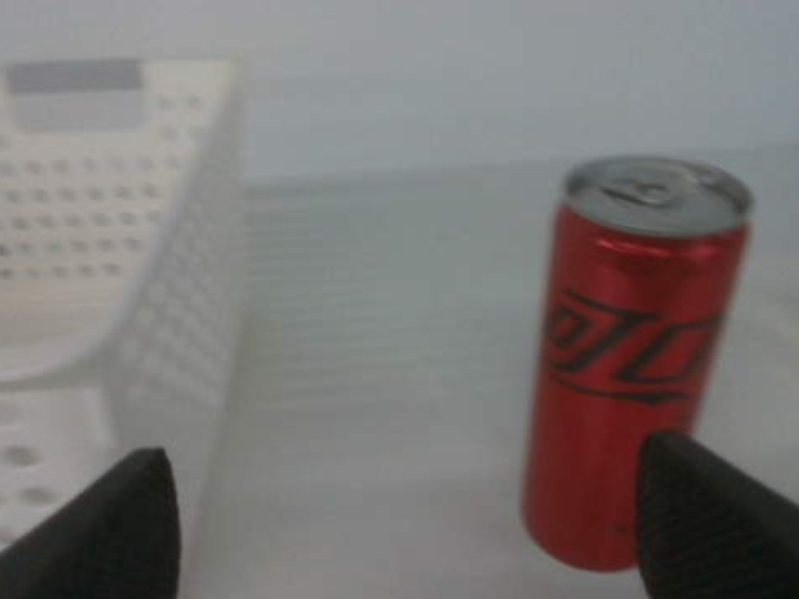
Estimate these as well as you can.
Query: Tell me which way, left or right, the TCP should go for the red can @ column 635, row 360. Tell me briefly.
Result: Horizontally, the red can @ column 635, row 360 is offset from the gripper to the right.
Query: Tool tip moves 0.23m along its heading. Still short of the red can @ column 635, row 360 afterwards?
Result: No.
